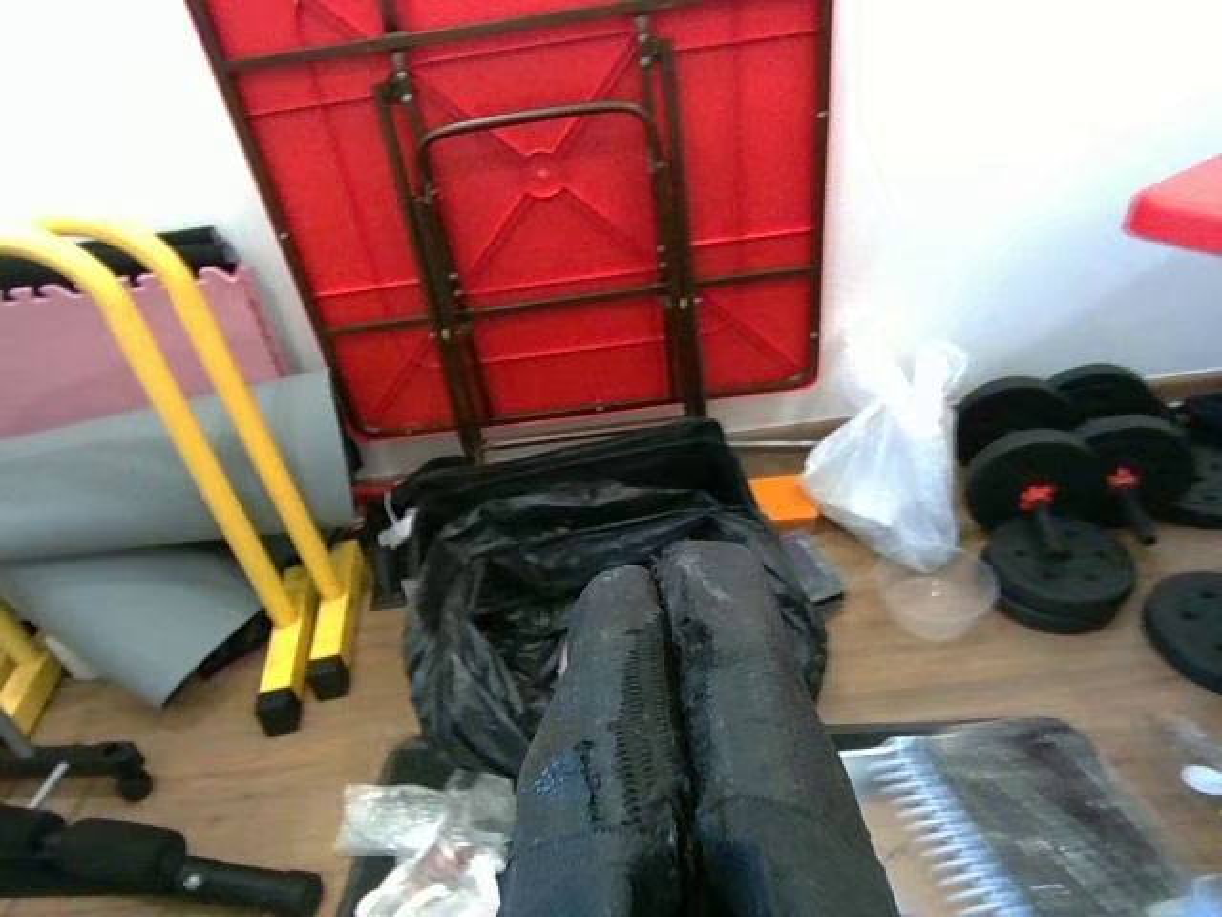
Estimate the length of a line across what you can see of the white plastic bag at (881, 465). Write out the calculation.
True size ≈ 33.4 cm
Endpoints: (878, 551), (887, 354)
Apparent size = √((887 - 878)² + (551 - 354)²) = 197 px
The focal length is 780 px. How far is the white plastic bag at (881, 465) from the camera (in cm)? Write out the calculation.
Distance = focal length · true size / apparent size = 780 · 33.4 / 197 = 132.2 cm
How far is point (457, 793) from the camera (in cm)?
102.7
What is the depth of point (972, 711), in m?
1.074
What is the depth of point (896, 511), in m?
1.290
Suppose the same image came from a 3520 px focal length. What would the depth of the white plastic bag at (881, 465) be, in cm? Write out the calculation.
Distance = focal length · true size / apparent size = 3520 · 33.4 / 197 = 596.8 cm
